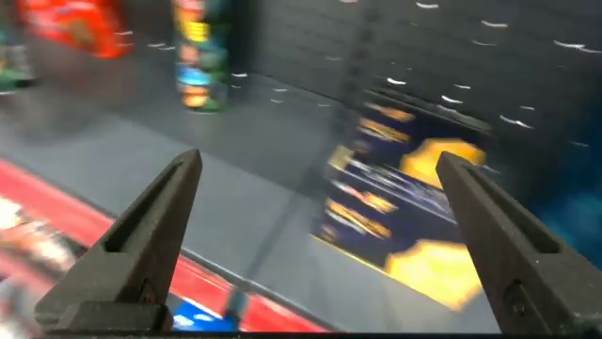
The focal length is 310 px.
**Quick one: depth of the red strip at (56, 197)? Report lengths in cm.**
32.9

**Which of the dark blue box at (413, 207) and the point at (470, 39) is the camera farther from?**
point at (470, 39)

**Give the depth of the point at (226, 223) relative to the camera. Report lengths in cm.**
32.4

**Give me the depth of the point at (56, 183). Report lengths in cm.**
32.8

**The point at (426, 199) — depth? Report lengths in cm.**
25.3

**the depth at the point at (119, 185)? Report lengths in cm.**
33.6

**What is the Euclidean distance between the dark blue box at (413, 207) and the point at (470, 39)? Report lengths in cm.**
21.9

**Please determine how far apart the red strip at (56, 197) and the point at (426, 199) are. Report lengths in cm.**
37.7

